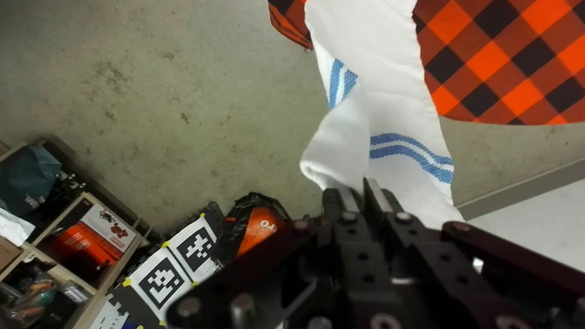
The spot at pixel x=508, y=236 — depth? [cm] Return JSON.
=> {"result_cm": 122.9}
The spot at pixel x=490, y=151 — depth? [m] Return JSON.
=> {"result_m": 1.286}
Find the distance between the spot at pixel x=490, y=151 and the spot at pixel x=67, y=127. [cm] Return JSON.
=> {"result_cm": 181.3}
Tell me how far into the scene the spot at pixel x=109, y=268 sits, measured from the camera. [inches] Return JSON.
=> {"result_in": 62.1}
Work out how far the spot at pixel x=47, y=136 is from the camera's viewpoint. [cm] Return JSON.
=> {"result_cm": 158.5}
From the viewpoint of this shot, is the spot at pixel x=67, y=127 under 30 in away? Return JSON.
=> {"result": false}
